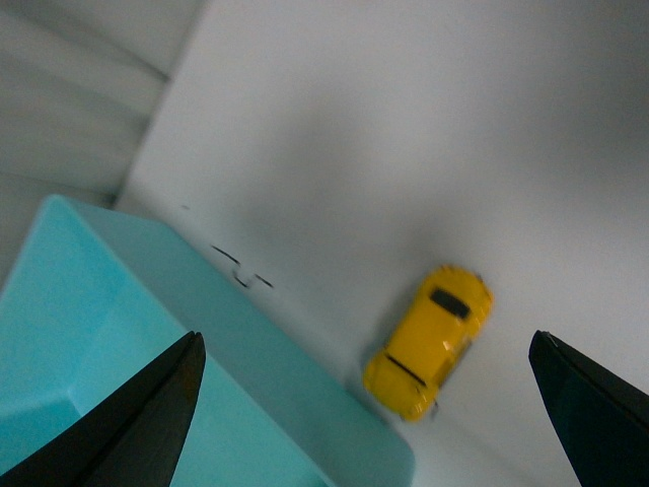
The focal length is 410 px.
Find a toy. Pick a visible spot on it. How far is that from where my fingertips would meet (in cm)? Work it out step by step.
Where the fingertips would meet: pixel (359, 334), depth ≈ 10.2 cm
Toy: pixel (431, 340), depth ≈ 23.9 cm
Ahead = object depth - fingertip depth = 23.9 - 10.2 = 13.7 cm
Right of the fingertips ≈ 5.5 cm
Down from the fingertips ≈ 3.2 cm
Straight-line distance = √(ahead² + right² + down²) = √(13.7² + 5.5² + 3.2²) = 15.1 cm
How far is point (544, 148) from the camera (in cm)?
25.6
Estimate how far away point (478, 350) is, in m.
0.264
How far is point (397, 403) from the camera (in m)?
0.260
